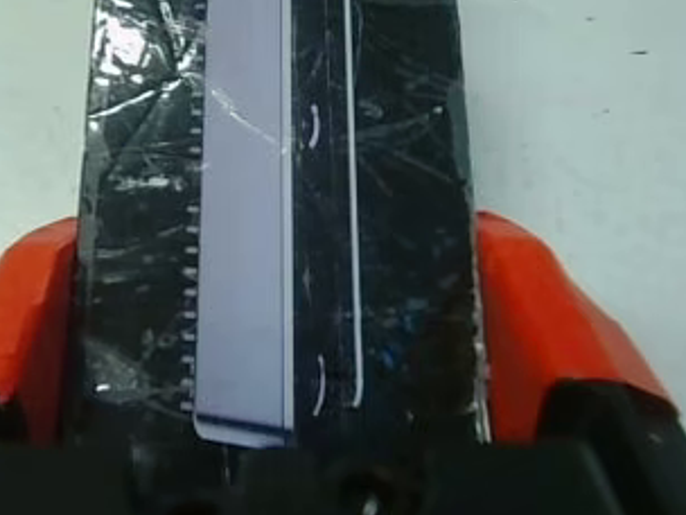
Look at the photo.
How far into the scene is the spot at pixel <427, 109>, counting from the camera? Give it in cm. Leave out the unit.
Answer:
11.5
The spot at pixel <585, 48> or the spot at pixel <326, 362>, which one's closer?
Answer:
spot at pixel <326, 362>
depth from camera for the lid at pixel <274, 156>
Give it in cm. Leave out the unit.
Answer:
11.0
